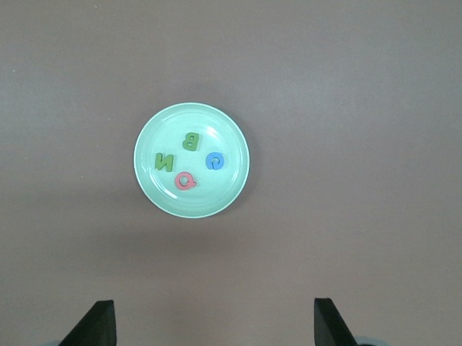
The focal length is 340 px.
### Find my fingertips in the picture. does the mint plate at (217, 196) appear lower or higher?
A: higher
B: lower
A

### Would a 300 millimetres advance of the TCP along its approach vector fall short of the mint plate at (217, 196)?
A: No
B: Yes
B

